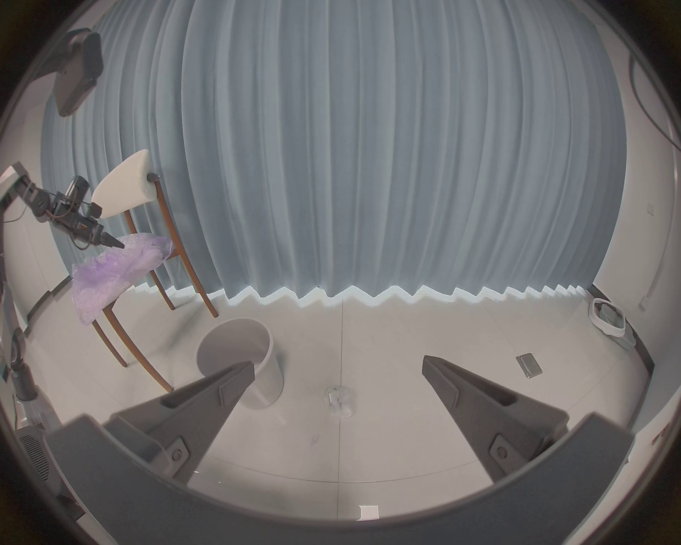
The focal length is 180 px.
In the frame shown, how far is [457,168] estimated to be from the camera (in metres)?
0.54

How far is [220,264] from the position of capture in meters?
0.78

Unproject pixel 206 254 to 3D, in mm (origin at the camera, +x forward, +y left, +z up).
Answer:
(831, 694, 98)

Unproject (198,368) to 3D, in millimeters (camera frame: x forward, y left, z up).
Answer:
(334, 328, -219)

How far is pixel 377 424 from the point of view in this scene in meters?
0.43

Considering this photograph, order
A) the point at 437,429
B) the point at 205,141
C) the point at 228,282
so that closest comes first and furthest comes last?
the point at 437,429
the point at 205,141
the point at 228,282

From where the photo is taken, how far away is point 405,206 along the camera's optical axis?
0.66 m

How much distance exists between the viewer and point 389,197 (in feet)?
2.02

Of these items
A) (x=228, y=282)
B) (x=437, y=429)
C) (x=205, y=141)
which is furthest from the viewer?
(x=228, y=282)

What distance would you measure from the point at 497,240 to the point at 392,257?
48.3 centimetres

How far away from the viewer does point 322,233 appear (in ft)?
2.50

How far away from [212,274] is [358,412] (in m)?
0.97

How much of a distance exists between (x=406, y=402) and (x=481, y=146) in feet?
2.93

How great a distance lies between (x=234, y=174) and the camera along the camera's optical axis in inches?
22.40

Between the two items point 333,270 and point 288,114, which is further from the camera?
point 333,270

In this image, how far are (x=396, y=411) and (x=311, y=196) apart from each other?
80.1 cm

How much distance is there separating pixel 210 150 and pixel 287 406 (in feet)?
3.15

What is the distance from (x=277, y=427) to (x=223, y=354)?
0.898ft

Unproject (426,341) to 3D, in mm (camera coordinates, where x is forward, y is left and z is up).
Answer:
(643, -330, -257)

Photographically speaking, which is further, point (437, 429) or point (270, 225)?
point (270, 225)

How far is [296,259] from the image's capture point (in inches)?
30.45

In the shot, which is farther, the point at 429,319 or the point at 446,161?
the point at 429,319

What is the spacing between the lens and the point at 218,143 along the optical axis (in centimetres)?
54.7
